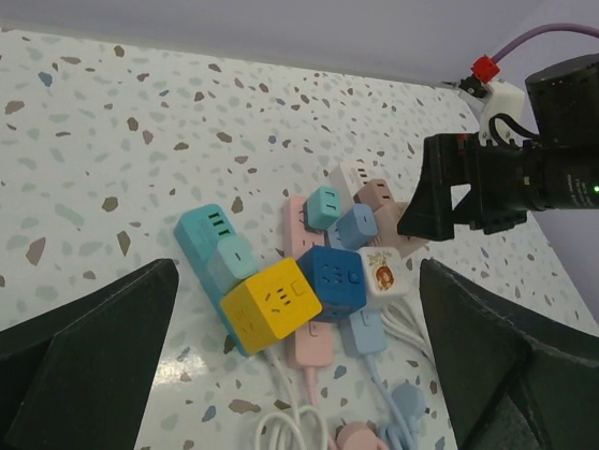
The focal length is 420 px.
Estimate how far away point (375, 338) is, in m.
0.472
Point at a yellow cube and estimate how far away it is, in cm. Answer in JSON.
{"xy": [272, 304], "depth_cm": 35.9}
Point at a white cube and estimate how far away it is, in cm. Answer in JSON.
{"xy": [382, 272], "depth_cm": 44.8}
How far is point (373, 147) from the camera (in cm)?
69.3
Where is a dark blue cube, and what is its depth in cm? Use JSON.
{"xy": [339, 279], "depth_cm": 41.5}
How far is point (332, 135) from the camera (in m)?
0.658
